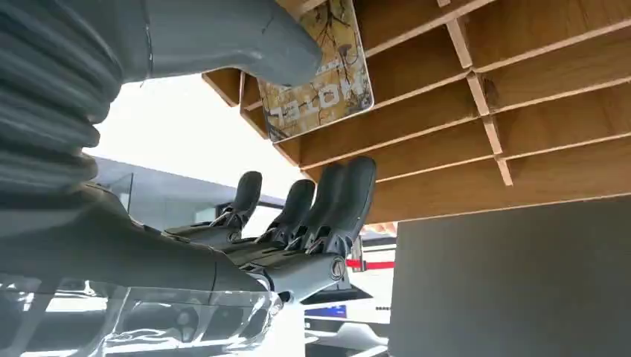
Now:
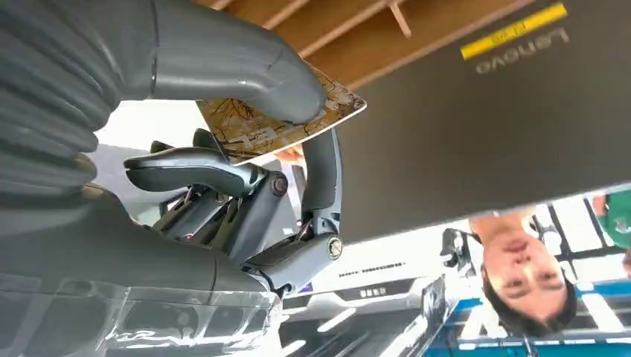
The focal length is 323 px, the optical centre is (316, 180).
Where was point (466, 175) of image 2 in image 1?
[556, 330]
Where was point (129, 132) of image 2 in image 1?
[208, 168]
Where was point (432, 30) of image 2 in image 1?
[545, 191]
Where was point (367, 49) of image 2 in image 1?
[464, 188]
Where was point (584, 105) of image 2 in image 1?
out of view
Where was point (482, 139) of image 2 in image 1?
[581, 291]
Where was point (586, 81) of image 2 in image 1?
out of view
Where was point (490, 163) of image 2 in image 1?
[589, 325]
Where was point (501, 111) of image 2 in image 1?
[611, 264]
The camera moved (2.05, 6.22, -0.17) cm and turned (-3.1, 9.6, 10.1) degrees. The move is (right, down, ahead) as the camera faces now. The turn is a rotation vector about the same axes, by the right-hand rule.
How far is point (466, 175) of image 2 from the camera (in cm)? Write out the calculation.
Match in image 1: (556, 330)
Lens distortion: small
Corrected for the turn = (556, 330) rotated by (3.1, -9.6, -10.1) degrees = (495, 261)
Shift in y = 261 - 175 = 86 px
Pixels from centre = 261 - 180 = 81 px
Depth = (focal length * move down - pixels from centre * move ahead) / shift = (323 * 6.22 - 81 * (-0.17)) / 86 = (2009.06 - (-13.77)) / 86 = 2022.83 / 86 = 23.5 cm
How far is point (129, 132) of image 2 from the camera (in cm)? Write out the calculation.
Match in image 1: (208, 168)
Lens distortion: small
Corrected for the turn = (208, 168) rotated by (3.1, -9.6, -10.1) degrees = (142, 175)
Shift in y = 175 - 132 = 43 px
Pixels from centre = 175 - 180 = -5 px
Depth = (focal length * move down - pixels from centre * move ahead) / shift = (323 * 6.22 - (-5) * (-0.17)) / 43 = (2009.06 - 0.85) / 43 = 2008.21 / 43 = 46.7 cm
